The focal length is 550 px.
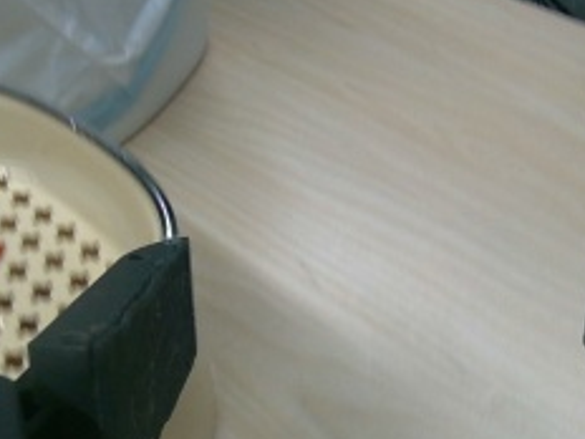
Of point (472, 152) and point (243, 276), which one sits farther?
point (472, 152)

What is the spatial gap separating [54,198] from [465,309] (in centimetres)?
19.3

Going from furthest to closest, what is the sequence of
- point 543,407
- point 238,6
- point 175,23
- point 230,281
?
point 238,6, point 175,23, point 230,281, point 543,407

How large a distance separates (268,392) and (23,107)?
0.156 m

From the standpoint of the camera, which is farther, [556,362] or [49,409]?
[556,362]

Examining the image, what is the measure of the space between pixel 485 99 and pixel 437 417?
0.725ft

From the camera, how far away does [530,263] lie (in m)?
0.285

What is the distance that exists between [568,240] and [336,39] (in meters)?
0.227

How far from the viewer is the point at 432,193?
32.0 cm

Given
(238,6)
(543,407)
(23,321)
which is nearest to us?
(23,321)

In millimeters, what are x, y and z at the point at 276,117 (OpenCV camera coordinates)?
(-10, -67, 368)

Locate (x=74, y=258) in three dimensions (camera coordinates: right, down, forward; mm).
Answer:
(-69, 13, 183)

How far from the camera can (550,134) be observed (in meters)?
0.341

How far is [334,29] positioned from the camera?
423 mm

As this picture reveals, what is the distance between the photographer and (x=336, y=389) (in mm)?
254

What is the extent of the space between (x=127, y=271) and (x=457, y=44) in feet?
1.240

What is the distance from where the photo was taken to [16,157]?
204mm

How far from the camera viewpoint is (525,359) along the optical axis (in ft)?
0.832

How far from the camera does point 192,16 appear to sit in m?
0.375

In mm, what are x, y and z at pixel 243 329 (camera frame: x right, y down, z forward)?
(-24, 55, 277)

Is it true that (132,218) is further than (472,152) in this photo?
No

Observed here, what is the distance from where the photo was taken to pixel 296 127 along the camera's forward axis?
0.361 m

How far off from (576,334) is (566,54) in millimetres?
229
